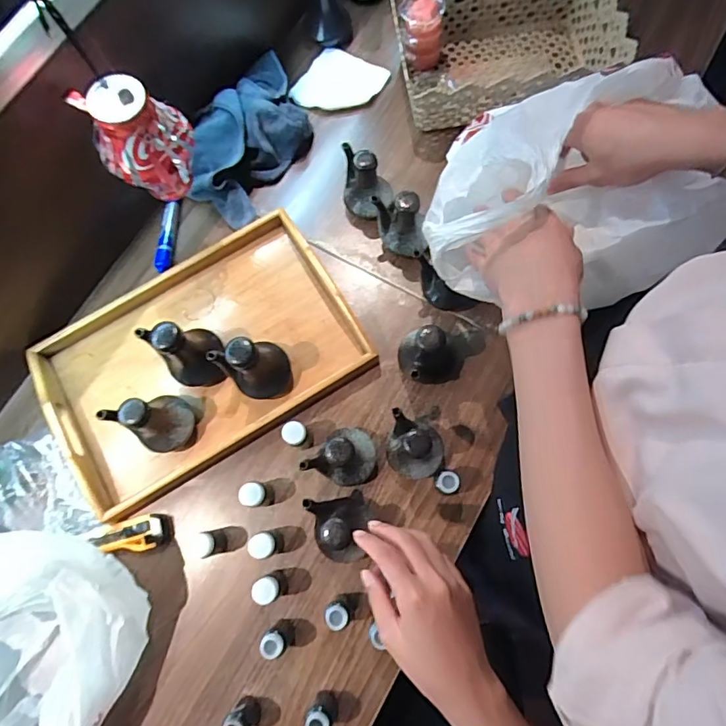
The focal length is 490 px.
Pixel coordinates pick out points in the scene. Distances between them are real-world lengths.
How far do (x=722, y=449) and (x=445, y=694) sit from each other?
0.849 ft

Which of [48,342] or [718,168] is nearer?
[718,168]

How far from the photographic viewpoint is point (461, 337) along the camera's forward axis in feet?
2.069

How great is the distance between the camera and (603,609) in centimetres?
28.3

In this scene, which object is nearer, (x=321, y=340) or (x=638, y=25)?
(x=321, y=340)

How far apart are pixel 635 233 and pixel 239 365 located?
0.407 metres

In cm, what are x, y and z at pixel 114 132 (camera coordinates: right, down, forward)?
(-23.9, -22.2, 47.1)

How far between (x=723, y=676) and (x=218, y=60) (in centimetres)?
86.4

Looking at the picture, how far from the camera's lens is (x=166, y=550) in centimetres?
57.8

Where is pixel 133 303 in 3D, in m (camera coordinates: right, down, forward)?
(-0.300, -0.078, 0.642)

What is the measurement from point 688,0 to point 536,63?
313 mm

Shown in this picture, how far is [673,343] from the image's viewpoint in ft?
0.985

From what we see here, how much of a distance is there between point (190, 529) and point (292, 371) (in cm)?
22.3

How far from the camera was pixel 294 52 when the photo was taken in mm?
769

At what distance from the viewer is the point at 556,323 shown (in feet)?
1.132

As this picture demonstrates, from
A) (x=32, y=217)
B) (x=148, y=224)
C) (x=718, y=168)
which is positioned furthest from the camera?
(x=148, y=224)

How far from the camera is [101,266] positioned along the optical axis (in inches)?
25.70

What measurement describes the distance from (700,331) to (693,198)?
0.230m

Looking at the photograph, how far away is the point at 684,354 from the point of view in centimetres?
29.1

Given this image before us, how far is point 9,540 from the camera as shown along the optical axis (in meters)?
0.508

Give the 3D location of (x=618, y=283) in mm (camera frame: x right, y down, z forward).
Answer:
(250, -77, 479)

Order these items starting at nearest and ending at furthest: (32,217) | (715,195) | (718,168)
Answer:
(718,168) → (715,195) → (32,217)

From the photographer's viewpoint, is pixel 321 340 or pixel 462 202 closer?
pixel 462 202
